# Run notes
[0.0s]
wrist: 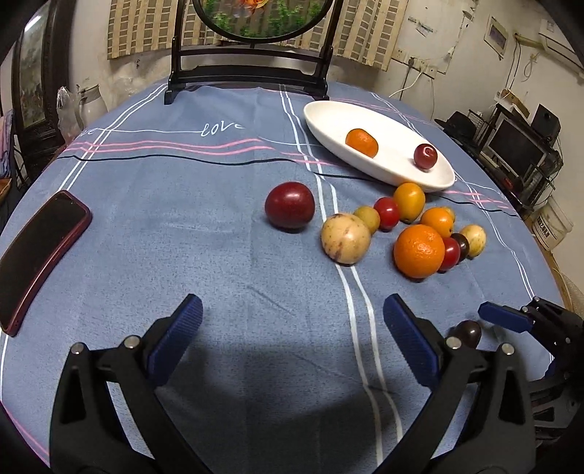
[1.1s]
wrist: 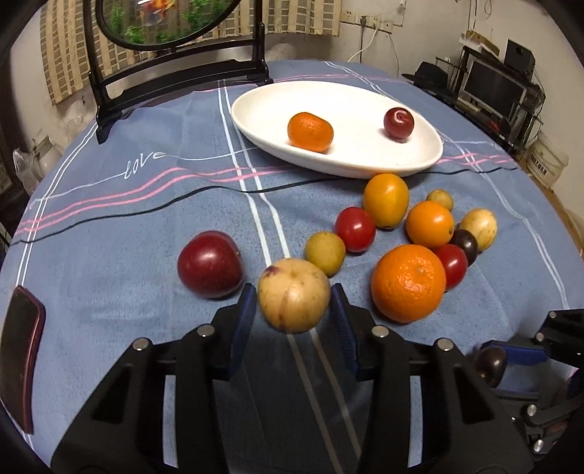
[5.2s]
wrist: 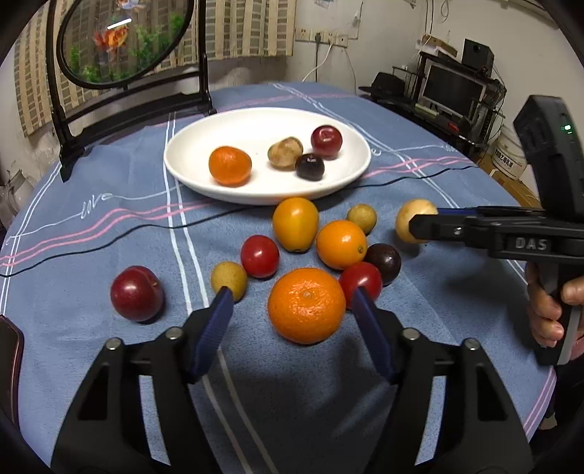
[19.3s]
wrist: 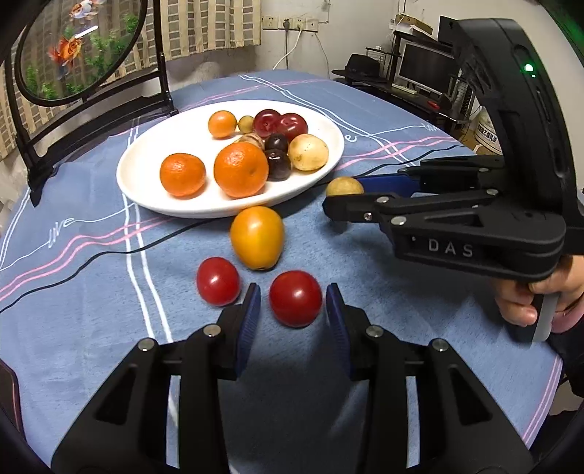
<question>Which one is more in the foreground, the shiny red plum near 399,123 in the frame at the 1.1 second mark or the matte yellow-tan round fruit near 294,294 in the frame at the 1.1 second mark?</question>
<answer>Should be the matte yellow-tan round fruit.</answer>
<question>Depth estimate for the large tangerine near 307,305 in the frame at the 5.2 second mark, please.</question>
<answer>Close to 11.4 cm.</answer>
